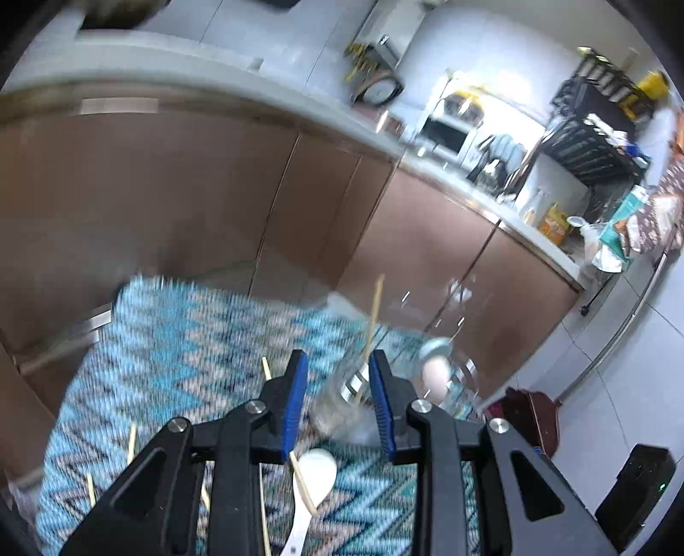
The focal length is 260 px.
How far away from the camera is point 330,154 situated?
569 millimetres

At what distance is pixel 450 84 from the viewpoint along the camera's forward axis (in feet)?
3.822

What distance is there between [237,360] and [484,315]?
0.948 m

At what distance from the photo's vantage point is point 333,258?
39.26 inches

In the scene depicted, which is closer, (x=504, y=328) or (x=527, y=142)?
(x=504, y=328)

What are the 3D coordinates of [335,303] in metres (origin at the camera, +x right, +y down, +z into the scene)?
(-0.015, 0.072, 1.269)

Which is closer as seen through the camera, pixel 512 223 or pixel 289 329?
pixel 289 329

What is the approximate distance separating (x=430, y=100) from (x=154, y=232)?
159.3cm

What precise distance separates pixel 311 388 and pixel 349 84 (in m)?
1.514

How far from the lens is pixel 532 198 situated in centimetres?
109.2

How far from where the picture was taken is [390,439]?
0.068m

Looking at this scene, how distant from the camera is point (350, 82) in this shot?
3.713 feet

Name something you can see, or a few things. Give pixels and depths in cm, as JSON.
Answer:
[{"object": "cloth", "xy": [171, 363], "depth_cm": 25.8}]

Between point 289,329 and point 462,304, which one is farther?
point 462,304

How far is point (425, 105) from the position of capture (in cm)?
122.8

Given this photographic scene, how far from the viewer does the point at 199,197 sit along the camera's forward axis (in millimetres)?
353

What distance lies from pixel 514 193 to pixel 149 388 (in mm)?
1608

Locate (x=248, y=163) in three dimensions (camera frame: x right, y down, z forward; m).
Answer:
(-0.154, -0.212, 0.393)
